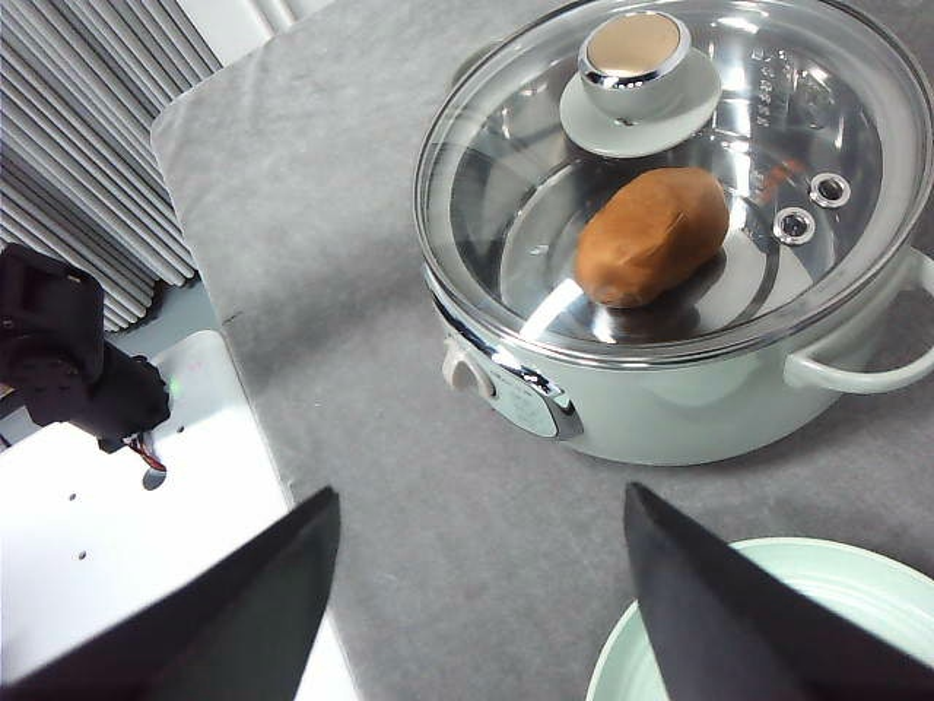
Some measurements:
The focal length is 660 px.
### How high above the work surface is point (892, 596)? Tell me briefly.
Its height is 1.7 cm.

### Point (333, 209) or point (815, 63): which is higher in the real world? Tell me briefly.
It's point (815, 63).

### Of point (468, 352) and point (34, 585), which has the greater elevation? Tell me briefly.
Point (468, 352) is higher.

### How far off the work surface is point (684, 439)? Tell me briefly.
Its height is 6.5 cm.

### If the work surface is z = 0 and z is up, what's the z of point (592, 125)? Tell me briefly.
It's 16.8 cm up.

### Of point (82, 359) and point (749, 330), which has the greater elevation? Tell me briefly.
It's point (749, 330).

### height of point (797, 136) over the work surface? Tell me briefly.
It's 8.4 cm up.

